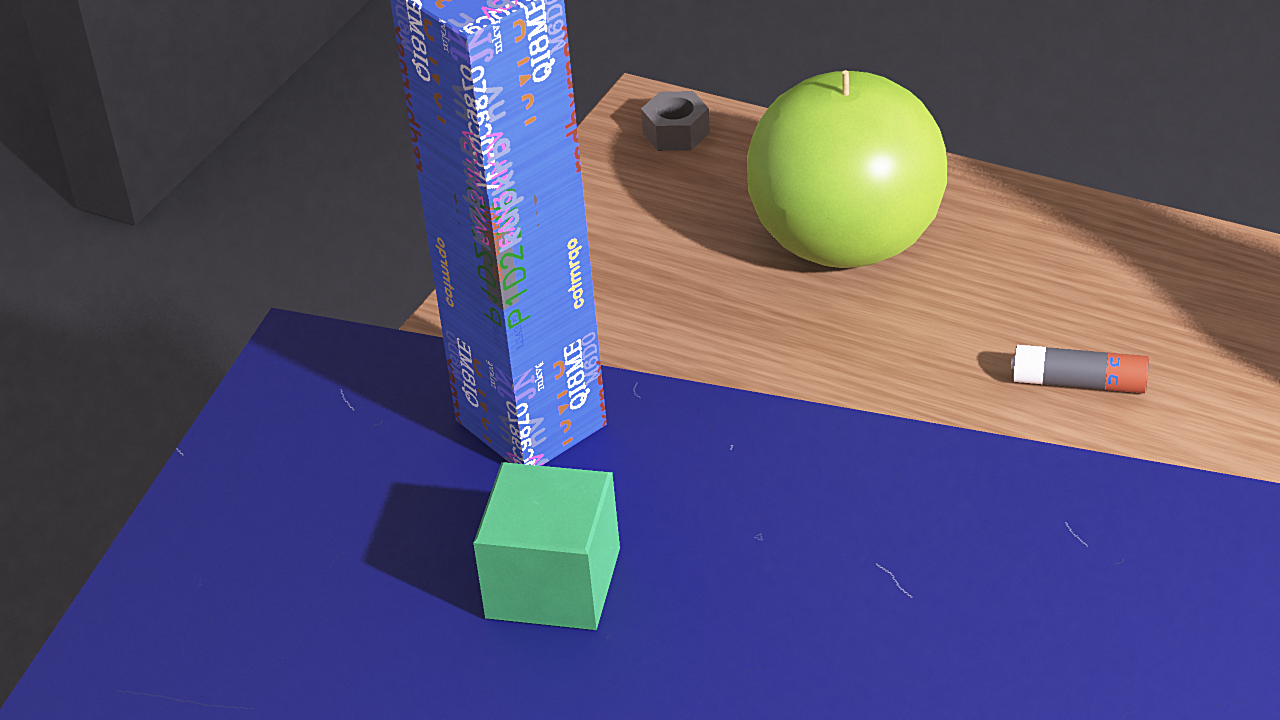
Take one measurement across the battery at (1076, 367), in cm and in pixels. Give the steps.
Real size ≈ 5.1 cm
Edges: (1011, 362), (1147, 374)
Apparent size = √((1147 − 1011)² + (374 − 362)²) = 137 px
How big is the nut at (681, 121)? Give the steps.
Real size ≈ 2.9 cm
Edges: (642, 121), (708, 121)
Apparent size = 708 − 642 = 66 px
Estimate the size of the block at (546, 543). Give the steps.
Real size ≈ 5.5 cm
Edges: (539, 623), (554, 467)
Apparent size = √((554 − 539)² + (623 − 467)²) = 157 px
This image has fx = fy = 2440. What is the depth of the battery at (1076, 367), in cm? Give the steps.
Distance from the camera = focal length × real size / apparent size = 2440 × 5.1 / 137 = 90.8 cm
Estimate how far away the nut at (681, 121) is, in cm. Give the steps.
Distance from the camera = focal length × real size / apparent size = 2440 × 2.9 / 66 = 107.2 cm
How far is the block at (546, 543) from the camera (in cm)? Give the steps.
Distance from the camera = focal length × real size / apparent size = 2440 × 5.5 / 157 = 85.5 cm
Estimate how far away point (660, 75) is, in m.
2.327
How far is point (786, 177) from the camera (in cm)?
95.2
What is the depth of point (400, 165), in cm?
224.6
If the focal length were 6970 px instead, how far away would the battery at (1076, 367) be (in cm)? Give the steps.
Distance from the camera = focal length × real size / apparent size = 6970 × 5.1 / 137 = 259.5 cm
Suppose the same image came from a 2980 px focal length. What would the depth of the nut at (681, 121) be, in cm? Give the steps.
Distance from the camera = focal length × real size / apparent size = 2980 × 2.9 / 66 = 130.9 cm
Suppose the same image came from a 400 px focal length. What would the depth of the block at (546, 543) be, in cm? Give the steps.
Distance from the camera = focal length × real size / apparent size = 400 × 5.5 / 157 = 14.0 cm
